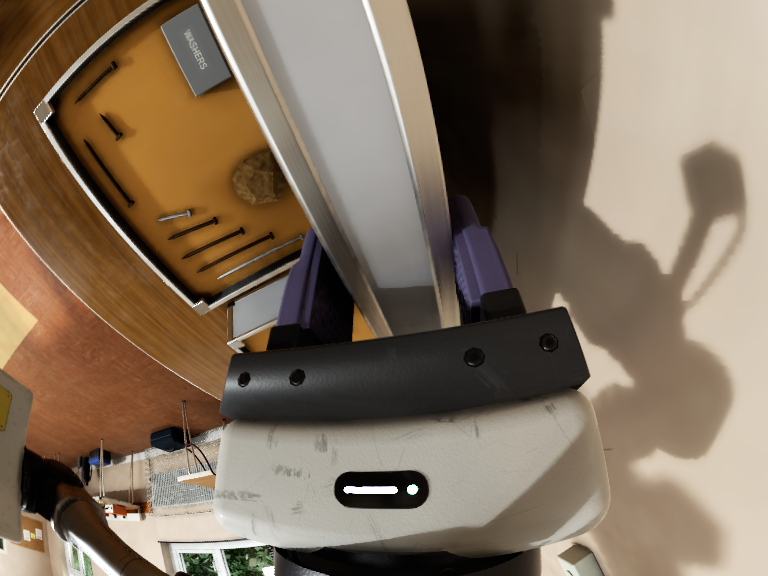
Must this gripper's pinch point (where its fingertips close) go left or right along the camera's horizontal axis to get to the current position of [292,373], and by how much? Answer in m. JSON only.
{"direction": "left", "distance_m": 0.028}

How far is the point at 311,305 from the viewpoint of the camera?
9.3cm

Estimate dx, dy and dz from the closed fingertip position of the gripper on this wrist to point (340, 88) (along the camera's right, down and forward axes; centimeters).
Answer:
(-1.4, -2.3, -7.6)

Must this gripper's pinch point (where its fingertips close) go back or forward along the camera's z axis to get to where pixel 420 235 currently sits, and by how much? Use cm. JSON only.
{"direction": "back", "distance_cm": 3.8}

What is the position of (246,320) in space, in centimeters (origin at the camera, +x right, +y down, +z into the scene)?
(-28.6, 6.8, 55.7)

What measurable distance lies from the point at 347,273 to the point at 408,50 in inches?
2.61

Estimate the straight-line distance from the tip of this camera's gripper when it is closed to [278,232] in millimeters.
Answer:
355

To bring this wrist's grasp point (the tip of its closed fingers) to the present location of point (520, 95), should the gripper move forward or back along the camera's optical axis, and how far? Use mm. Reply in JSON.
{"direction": "forward", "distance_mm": 19}

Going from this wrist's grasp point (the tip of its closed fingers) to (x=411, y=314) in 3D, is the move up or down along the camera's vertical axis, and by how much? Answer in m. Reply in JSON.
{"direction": "down", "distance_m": 0.032}

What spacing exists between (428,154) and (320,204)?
3.1 centimetres

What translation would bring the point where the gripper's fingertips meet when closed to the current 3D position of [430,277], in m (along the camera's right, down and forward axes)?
(0.013, 0.017, -0.022)

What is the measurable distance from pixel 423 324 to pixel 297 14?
12.1 centimetres

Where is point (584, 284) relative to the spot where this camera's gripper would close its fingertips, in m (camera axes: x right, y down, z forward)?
(0.140, 0.018, 0.045)

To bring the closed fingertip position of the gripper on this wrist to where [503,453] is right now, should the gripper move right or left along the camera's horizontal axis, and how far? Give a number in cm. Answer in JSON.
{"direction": "right", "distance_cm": 1.8}

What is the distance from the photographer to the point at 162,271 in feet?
1.22

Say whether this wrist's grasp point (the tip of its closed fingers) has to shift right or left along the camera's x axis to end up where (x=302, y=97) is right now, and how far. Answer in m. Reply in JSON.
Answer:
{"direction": "left", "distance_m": 0.022}

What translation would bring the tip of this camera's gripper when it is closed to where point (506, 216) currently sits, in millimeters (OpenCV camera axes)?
(107, -44, 113)

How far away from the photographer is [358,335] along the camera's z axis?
2.292 feet

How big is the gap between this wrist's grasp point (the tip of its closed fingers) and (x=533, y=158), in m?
0.13

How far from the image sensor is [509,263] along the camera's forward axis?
275 millimetres
